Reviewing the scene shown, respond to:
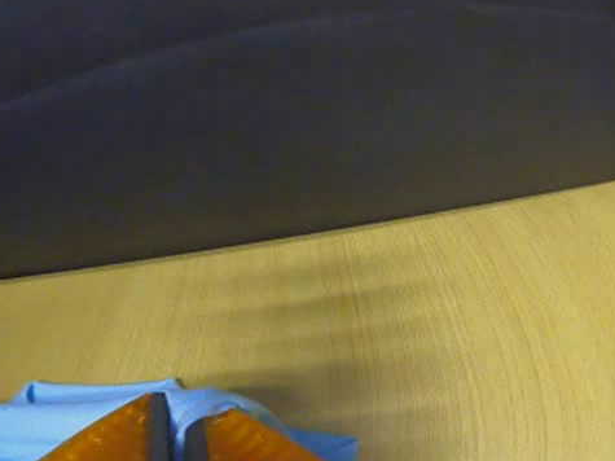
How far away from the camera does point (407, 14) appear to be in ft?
0.616

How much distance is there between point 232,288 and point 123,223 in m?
0.114

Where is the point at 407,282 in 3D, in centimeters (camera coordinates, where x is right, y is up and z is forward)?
(8.6, -4.6, 31.4)

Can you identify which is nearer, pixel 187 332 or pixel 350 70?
pixel 350 70

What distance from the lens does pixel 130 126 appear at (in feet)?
0.730

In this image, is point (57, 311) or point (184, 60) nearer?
point (184, 60)

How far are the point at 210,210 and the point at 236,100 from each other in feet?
0.394

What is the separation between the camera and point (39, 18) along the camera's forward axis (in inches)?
5.67

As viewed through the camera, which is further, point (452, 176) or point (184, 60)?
point (452, 176)

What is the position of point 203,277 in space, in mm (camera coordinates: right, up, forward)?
(-94, -49, 348)

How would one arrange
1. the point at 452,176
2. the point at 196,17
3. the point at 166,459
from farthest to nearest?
1. the point at 452,176
2. the point at 196,17
3. the point at 166,459

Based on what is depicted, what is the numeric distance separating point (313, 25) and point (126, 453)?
233mm

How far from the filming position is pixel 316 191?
0.313 meters

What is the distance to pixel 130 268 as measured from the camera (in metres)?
0.366

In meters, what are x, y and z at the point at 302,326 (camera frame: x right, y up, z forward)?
(-0.001, -0.082, 0.293)

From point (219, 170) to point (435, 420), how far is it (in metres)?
0.245

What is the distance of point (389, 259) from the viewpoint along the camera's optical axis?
1.112 ft

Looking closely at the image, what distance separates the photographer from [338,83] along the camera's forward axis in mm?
226

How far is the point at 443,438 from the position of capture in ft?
0.649

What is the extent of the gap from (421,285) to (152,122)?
9.58 inches

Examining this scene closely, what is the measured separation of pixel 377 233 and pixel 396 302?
0.290 ft

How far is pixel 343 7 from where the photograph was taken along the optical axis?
0.595ft

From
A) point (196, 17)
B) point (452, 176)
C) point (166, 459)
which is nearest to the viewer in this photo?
point (166, 459)
